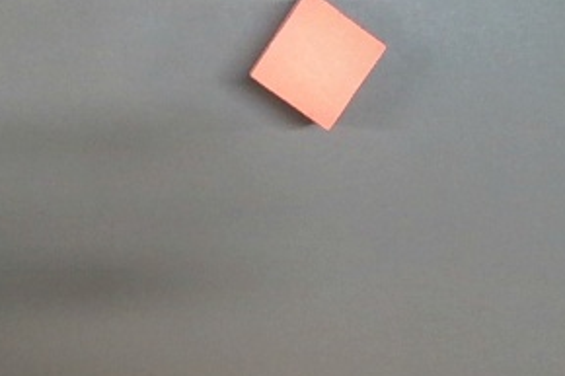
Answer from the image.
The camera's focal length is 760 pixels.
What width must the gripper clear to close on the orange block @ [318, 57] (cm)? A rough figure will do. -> about 6 cm
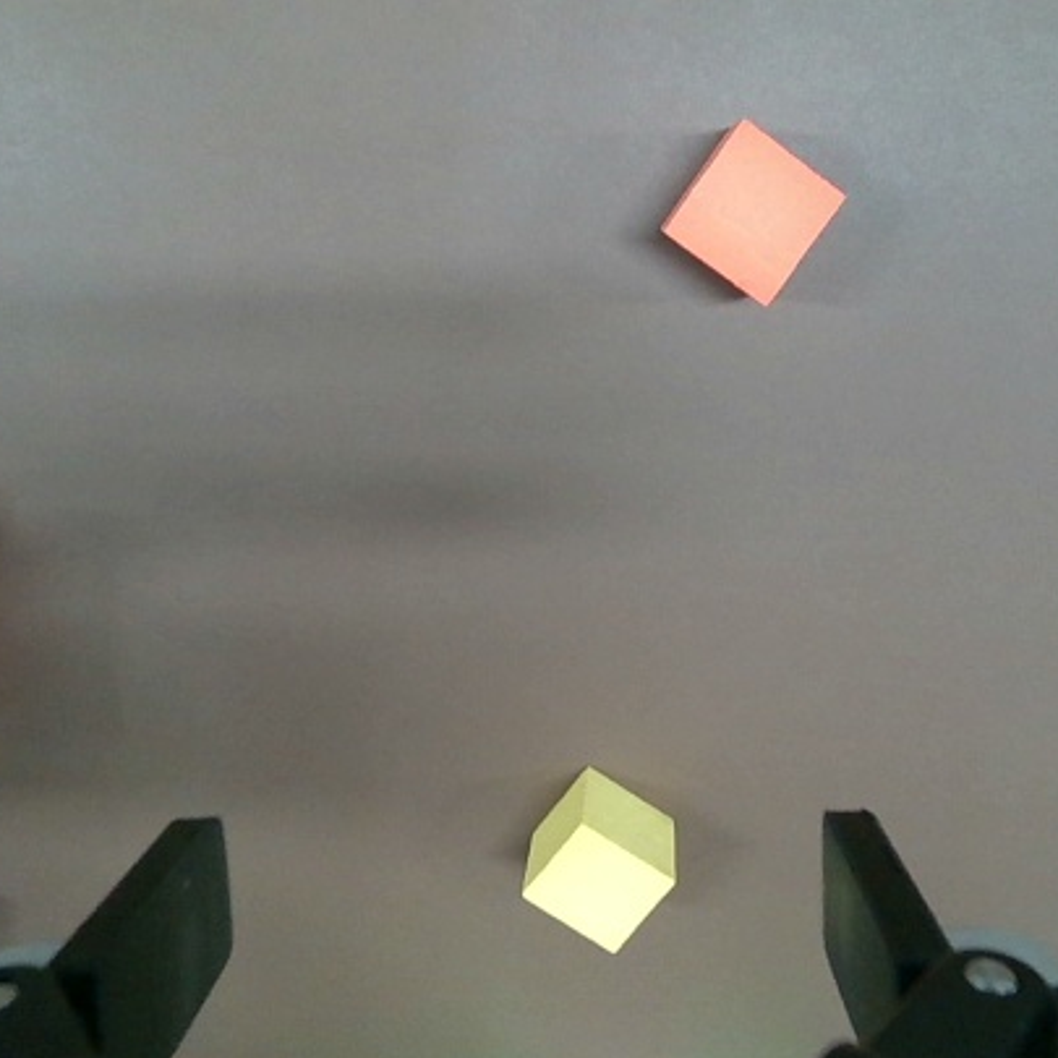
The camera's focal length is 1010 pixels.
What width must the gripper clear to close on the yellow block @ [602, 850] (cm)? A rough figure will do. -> about 8 cm
